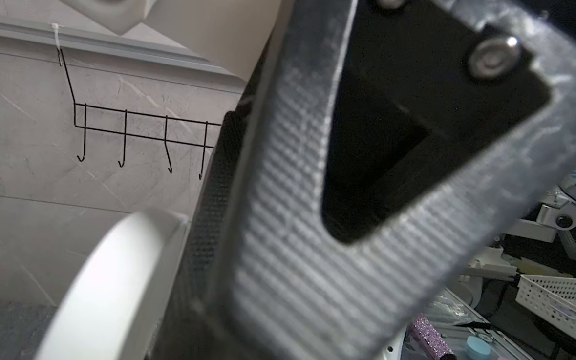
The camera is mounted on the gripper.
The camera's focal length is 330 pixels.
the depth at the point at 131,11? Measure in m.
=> roughly 0.093m
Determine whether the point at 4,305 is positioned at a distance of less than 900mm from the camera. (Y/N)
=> Y
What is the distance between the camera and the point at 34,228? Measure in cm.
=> roughly 57.5cm
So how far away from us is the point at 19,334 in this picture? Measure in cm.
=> roughly 48.0cm
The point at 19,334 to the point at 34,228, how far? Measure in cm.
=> roughly 19.2cm
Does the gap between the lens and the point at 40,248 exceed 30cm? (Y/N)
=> Y
